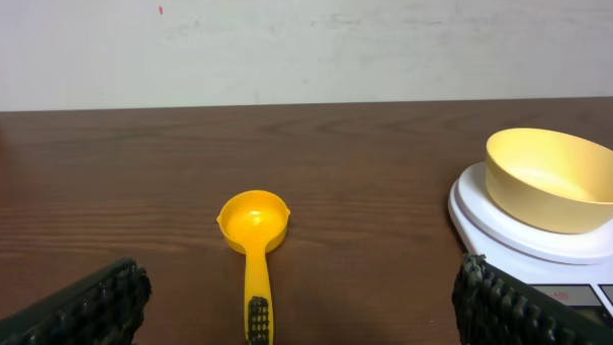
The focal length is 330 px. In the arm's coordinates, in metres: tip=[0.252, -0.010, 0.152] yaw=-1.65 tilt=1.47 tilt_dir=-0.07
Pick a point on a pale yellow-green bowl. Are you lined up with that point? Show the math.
Pale yellow-green bowl: at (554, 173)
Going straight down, the gripper lands: below the picture
Error right in the picture ~ 0.249 m
Error up in the picture ~ 0.210 m
Picture right, in the arm's axes = (cos(yaw), sin(yaw)) = (cos(-1.65), sin(-1.65)) = (-0.079, -0.997)
Picture up, in the arm's axes = (-sin(yaw), cos(yaw)) = (0.997, -0.079)
Move = error right * picture right + error up * picture up = 0.249 * (-0.079, -0.997) + 0.210 * (0.997, -0.079) = (0.190, -0.265) m
Goal = tip + move = (0.252, -0.010) + (0.190, -0.265) = (0.442, -0.275) m
Distance to move = sqrt(0.190**2 + (-0.265)**2) = 0.326 m
Lined up (within 0.02 m)? 0.326 >= 0.02, so no
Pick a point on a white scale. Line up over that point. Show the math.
White scale: at (570, 264)
Going straight down, the gripper lands: below the picture
Error right in the picture ~ 0.216 m
Error up in the picture ~ 0.120 m
Picture right, in the arm's axes = (cos(yaw), sin(yaw)) = (cos(-1.65), sin(-1.65)) = (-0.079, -0.997)
Picture up, in the arm's axes = (-sin(yaw), cos(yaw)) = (0.997, -0.079)
Move = error right * picture right + error up * picture up = 0.216 * (-0.079, -0.997) + 0.120 * (0.997, -0.079) = (0.103, -0.225) m
Goal = tip + move = (0.252, -0.010) + (0.103, -0.225) = (0.355, -0.235) m
Distance to move = sqrt(0.103**2 + (-0.225)**2) = 0.247 m
Lined up before moving (within 0.02 m)? 0.247 >= 0.02, so no
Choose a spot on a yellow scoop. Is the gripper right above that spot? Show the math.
Yellow scoop: at (253, 218)
Going straight down, the gripper lands: below the picture
Error right in the picture ~ -0.053 m
Error up in the picture ~ 0.187 m
Picture right, in the arm's axes = (cos(yaw), sin(yaw)) = (cos(-1.65), sin(-1.65)) = (-0.079, -0.997)
Picture up, in the arm's axes = (-sin(yaw), cos(yaw)) = (0.997, -0.079)
Move = error right * picture right + error up * picture up = -0.053 * (-0.079, -0.997) + 0.187 * (0.997, -0.079) = (0.191, 0.038) m
Goal = tip + move = (0.252, -0.010) + (0.191, 0.038) = (0.443, 0.028) m
Distance to move = sqrt(0.191**2 + 0.038**2) = 0.195 m
Lined up (within 0.02 m)? 0.195 >= 0.02, so no
